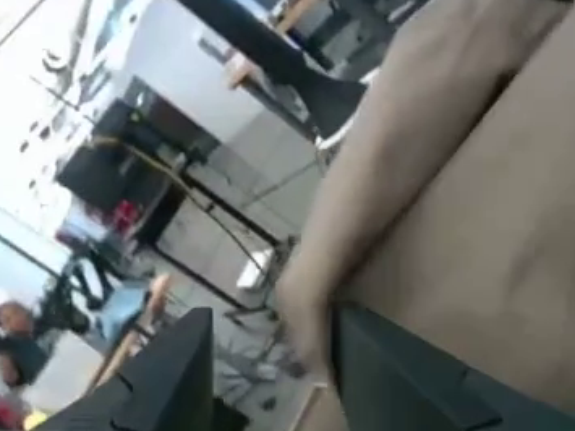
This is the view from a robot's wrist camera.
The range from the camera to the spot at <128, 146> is 2.6 metres.
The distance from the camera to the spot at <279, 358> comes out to 2.7 metres.
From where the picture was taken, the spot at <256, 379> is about 2.8 metres away.
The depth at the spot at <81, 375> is 2.3 metres.
